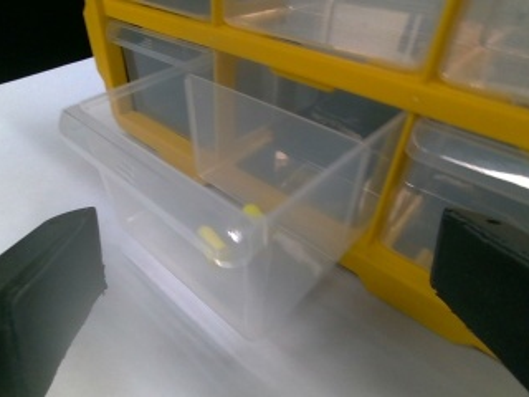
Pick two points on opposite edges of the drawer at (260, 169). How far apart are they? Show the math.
Real size ≈ 13.5 cm
Endpoints: (156, 74), (346, 247)
Apparent size = √((346 − 156)² + (247 − 74)²) = 257 px
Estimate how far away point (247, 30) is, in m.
0.197
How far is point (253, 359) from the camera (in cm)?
17.9
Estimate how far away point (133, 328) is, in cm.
19.2
